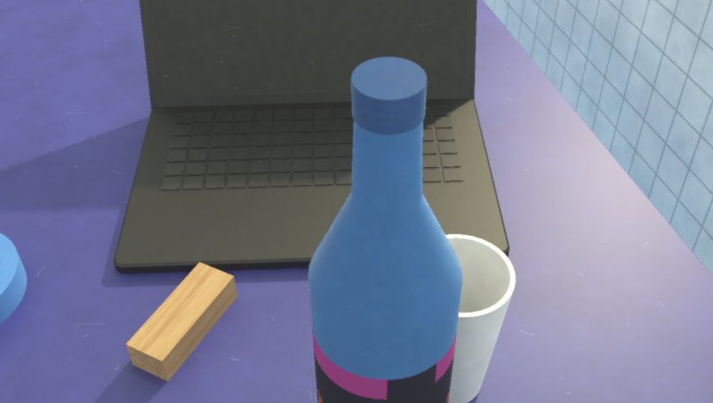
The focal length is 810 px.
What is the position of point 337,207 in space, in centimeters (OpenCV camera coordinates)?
(-1.6, 0.5, 68.9)

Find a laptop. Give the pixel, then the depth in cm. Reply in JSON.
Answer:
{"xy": [288, 123], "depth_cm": 77.3}

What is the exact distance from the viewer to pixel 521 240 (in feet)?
2.211

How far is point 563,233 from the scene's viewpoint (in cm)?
67.9

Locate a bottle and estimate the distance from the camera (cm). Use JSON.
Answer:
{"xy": [385, 260], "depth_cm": 36.0}

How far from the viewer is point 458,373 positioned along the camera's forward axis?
1.722 ft

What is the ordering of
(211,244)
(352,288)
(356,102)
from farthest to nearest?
(211,244)
(352,288)
(356,102)

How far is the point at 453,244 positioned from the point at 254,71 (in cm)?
34.2

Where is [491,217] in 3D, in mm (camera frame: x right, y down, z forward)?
(113, 13, 677)

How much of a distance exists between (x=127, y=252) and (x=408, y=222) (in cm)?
36.2

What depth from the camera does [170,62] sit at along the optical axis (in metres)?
0.781

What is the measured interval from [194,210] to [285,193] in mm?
79

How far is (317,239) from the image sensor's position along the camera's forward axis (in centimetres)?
66.0

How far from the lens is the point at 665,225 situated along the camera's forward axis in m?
0.685

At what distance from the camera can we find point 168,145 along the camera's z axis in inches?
29.62

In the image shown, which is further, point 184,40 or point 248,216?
point 184,40

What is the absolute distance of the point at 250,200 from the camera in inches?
27.41

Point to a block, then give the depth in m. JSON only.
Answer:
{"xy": [182, 321], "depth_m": 0.585}

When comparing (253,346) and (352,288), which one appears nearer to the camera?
(352,288)

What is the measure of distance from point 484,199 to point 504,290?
19.2cm
